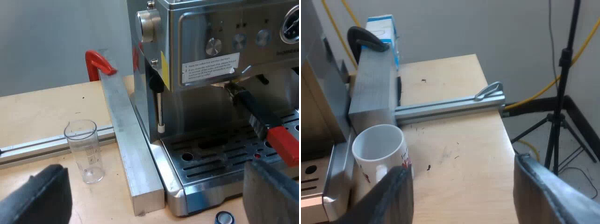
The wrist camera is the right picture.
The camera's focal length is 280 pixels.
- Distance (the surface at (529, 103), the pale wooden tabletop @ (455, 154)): 1.268 m
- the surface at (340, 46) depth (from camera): 1.313 m
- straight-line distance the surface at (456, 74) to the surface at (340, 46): 0.794 m
